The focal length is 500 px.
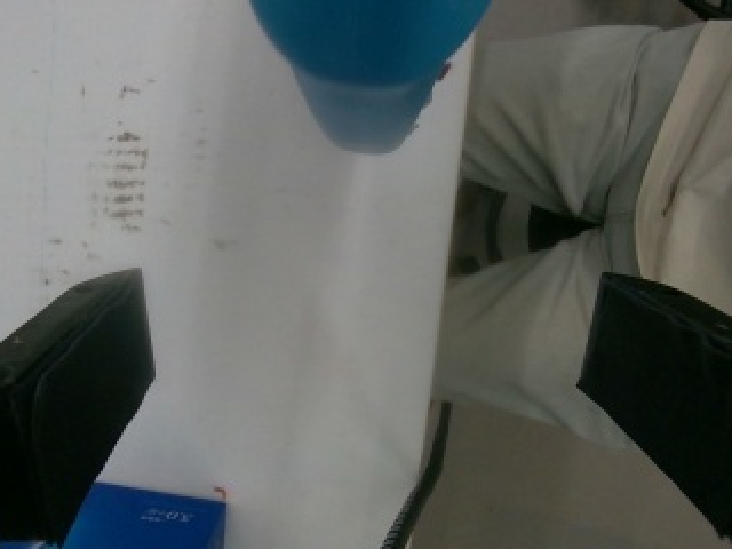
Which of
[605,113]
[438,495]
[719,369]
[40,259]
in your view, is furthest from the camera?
[438,495]

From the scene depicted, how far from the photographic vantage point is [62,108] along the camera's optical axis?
1.132ft

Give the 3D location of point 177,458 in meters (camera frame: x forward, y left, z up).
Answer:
(0.365, 0.144, -0.140)

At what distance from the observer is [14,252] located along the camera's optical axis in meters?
0.350

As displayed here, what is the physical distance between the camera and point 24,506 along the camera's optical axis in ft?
0.199

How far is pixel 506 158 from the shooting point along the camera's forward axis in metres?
0.524

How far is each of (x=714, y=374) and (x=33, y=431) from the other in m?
0.090

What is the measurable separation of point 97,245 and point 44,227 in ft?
0.141

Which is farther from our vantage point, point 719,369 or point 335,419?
point 335,419

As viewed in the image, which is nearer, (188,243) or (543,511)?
(188,243)

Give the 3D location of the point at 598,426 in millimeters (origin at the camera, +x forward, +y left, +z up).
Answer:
(514, -228, -151)

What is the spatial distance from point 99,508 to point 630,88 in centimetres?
56.4

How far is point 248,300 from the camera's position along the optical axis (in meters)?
0.359

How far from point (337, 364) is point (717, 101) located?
0.387 meters

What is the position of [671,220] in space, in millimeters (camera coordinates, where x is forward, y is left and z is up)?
(435, -251, 45)

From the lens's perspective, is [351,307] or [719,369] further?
[351,307]

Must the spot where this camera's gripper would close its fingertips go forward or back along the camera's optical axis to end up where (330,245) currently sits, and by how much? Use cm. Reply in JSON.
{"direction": "forward", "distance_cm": 24.5}

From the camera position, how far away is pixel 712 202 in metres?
0.416

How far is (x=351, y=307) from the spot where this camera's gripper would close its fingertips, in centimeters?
24.9

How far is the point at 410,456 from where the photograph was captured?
14.61 inches

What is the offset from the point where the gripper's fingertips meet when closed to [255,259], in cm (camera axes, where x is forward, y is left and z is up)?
(24.4, 8.0, 1.8)

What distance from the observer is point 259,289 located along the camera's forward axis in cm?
35.9

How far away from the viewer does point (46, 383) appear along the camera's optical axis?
61 millimetres

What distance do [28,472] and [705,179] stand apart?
48.7 centimetres

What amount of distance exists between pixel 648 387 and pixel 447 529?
112.6 centimetres

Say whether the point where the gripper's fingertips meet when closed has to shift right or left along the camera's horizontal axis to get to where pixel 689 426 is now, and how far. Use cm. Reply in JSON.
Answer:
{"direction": "right", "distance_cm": 4.8}

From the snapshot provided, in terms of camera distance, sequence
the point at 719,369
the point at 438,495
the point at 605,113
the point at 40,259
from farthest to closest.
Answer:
1. the point at 438,495
2. the point at 605,113
3. the point at 40,259
4. the point at 719,369
